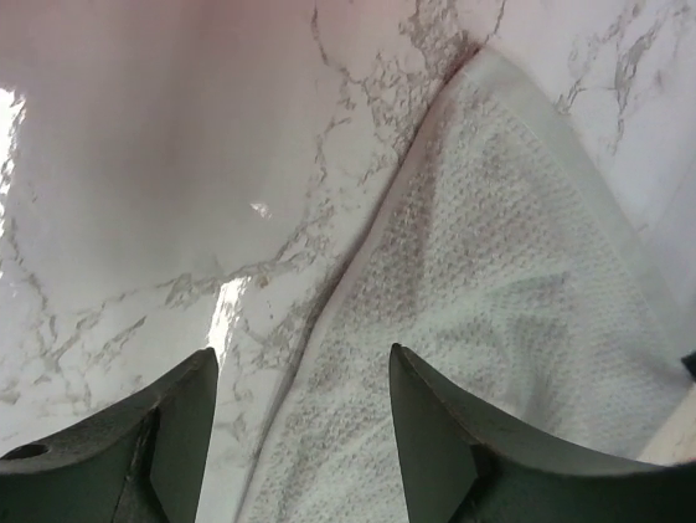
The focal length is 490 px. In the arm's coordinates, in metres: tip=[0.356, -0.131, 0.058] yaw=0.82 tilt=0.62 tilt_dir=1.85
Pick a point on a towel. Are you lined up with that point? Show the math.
Towel: pixel (501, 263)
Where the gripper would land if lowered vertically: (259, 306)
Error right in the image ~ 0.116 m
Error up in the image ~ 0.005 m
Image right, in the arm's axes = (cos(yaw), sin(yaw)) = (cos(0.82), sin(0.82)) = (0.682, 0.731)
Image up, in the arm's axes = (-sin(yaw), cos(yaw)) = (-0.731, 0.682)
Move = error right * image right + error up * image up = 0.116 * (0.682, 0.731) + 0.005 * (-0.731, 0.682) = (0.075, 0.088) m
Target = tip + move = (0.356, -0.131) + (0.075, 0.088) = (0.431, -0.043) m
Distance to move = sqrt(0.075**2 + 0.088**2) = 0.116 m
Lined up (within 0.02 m)? 0.116 >= 0.02, so no
